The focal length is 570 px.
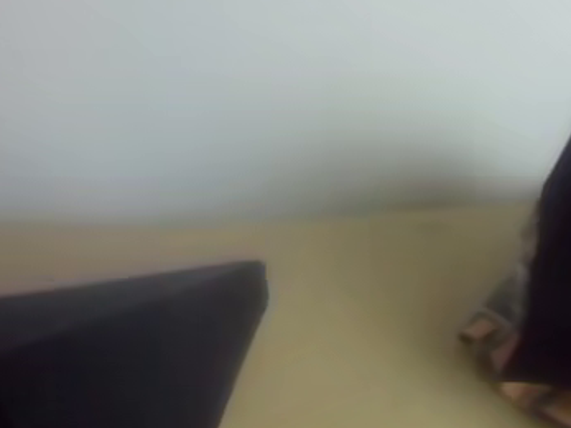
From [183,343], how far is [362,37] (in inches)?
24.28

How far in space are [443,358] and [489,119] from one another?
1.249 feet

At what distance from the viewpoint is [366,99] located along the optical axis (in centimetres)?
68.1

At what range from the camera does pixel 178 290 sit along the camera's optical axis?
0.087 m

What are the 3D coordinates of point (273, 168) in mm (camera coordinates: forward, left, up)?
(758, 16, 60)

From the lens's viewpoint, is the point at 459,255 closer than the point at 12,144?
Yes

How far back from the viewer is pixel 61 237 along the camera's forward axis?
0.693 meters

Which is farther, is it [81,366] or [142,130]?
[142,130]

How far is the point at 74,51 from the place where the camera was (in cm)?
78.2

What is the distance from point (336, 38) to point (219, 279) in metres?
0.608

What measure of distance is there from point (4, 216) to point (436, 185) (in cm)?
77.3

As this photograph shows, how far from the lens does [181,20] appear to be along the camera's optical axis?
0.712 meters

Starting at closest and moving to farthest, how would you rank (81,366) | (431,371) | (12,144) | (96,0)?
(81,366) < (431,371) < (96,0) < (12,144)

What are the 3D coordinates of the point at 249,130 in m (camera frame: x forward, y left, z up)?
(0.746, 0.049, 0.108)

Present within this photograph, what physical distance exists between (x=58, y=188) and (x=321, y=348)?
25.44 inches

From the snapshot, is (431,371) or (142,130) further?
(142,130)

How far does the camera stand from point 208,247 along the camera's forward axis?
1.961ft

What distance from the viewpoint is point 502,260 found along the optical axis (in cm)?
45.6

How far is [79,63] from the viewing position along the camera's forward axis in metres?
0.787

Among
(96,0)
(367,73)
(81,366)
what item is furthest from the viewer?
(96,0)

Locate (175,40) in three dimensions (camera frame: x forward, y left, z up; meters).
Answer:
(0.726, 0.155, 0.225)

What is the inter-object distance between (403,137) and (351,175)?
0.087 meters

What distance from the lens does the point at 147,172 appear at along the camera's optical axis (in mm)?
820
